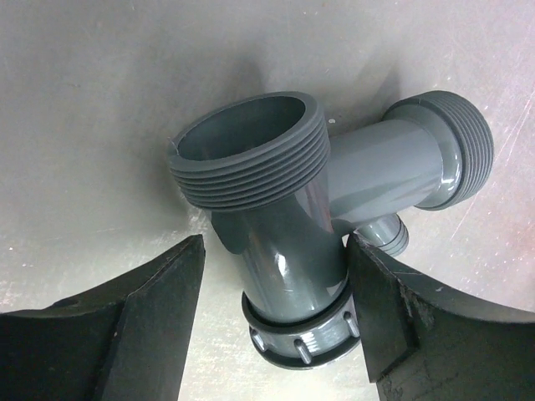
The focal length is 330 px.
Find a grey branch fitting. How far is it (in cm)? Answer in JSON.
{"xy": [249, 163], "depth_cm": 9.4}
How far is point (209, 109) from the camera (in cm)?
13.7
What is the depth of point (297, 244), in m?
0.119
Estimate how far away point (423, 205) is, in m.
0.161
